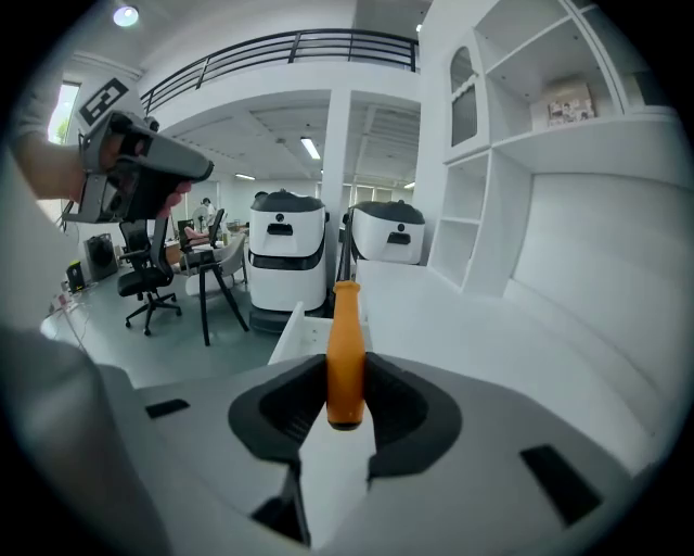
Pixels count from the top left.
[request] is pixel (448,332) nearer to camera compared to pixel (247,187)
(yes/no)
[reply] Yes.
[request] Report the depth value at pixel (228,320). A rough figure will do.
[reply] 52 inches.
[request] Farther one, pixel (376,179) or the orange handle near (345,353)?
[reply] Pixel (376,179).
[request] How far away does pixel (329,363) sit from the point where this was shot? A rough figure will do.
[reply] 4 inches.
